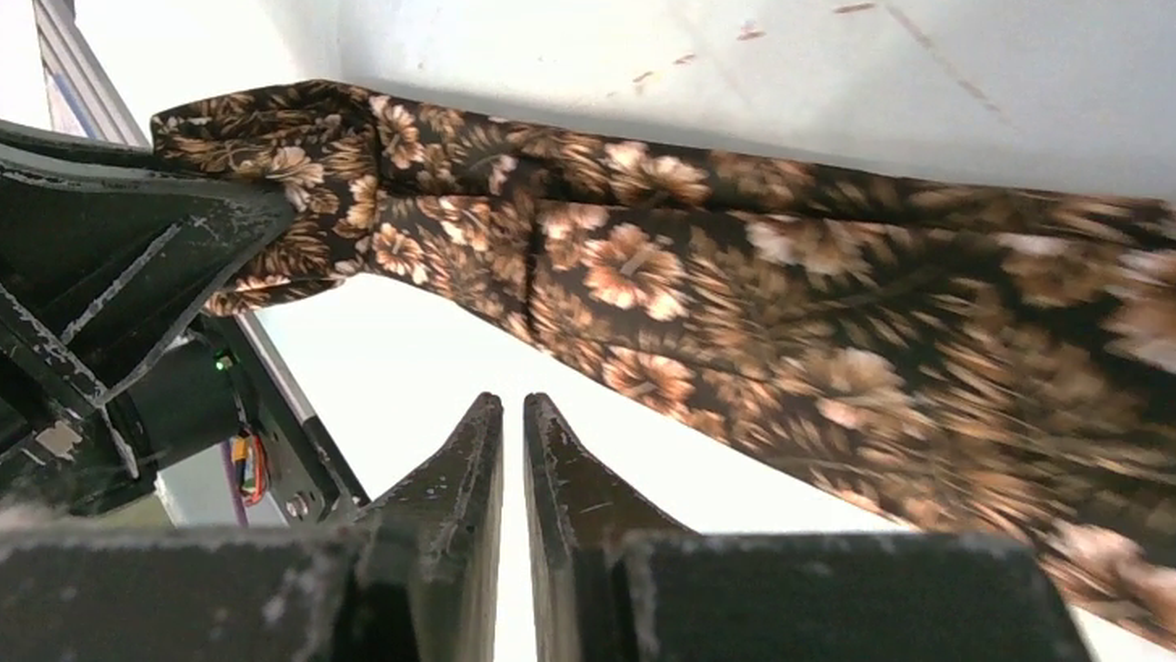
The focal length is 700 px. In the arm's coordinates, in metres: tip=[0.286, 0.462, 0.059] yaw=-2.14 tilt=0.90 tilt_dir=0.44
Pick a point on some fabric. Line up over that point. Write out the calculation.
Fabric: pixel (919, 335)
Going straight down, the gripper lands at: (616, 348)
Offset right in the image ≈ 0.064 m
Offset up in the image ≈ 0.027 m
Image right, in the arm's axes = (cos(yaw), sin(yaw)) = (cos(-2.14), sin(-2.14)) = (-0.539, -0.842)
Image up, in the arm's axes = (-sin(yaw), cos(yaw)) = (0.842, -0.539)
Move = offset right * image right + offset up * image up = 0.064 * (-0.539, -0.842) + 0.027 * (0.842, -0.539) = (-0.012, -0.068) m
Goal = tip + move = (0.286, 0.462) + (-0.012, -0.068) = (0.274, 0.394) m
Length of the move = sqrt((-0.012)^2 + (-0.068)^2) = 0.069 m
Already lined up (within 0.02 m)? 0.069 >= 0.02, so no
